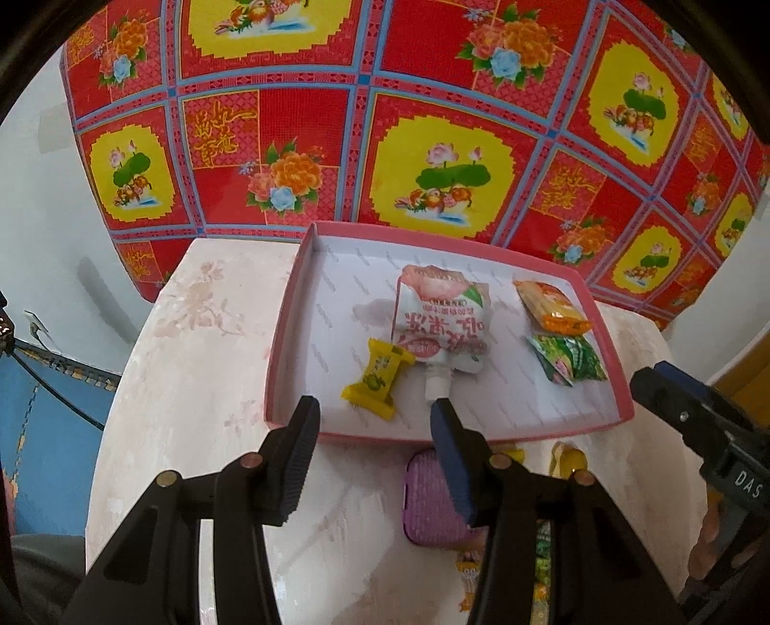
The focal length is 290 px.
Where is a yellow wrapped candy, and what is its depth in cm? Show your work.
Position in the image: (378, 379)
Opposite edges: (365, 409), (396, 345)
Span in pixels = √((396 − 365)² + (409 − 345)²) = 71 px
Physical span ≈ 4.5 cm
Depth = focal length × physical span ÷ span in pixels = 290 × 4.5 ÷ 71 = 18.4 cm
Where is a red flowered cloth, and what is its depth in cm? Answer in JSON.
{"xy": [433, 120], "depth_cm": 17.0}
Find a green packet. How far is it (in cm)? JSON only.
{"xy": [568, 358], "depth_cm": 19.6}
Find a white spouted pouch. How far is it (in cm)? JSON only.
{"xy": [441, 322], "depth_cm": 19.3}
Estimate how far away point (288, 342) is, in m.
0.187
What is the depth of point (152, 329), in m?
0.182
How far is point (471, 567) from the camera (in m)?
0.116
